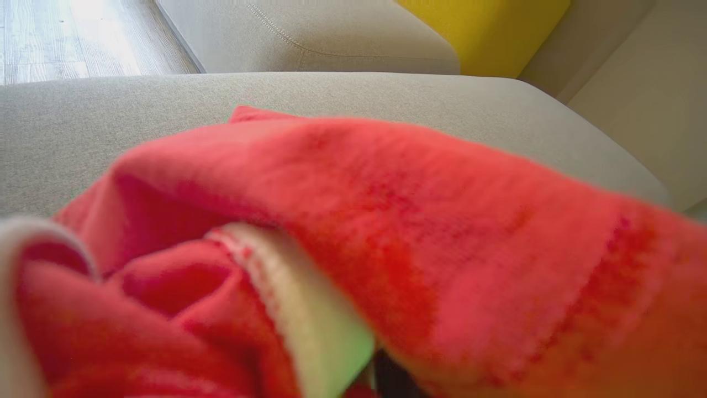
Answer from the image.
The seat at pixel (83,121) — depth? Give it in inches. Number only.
7.6

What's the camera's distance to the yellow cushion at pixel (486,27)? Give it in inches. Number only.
26.3

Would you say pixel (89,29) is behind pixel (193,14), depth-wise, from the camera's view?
Yes.

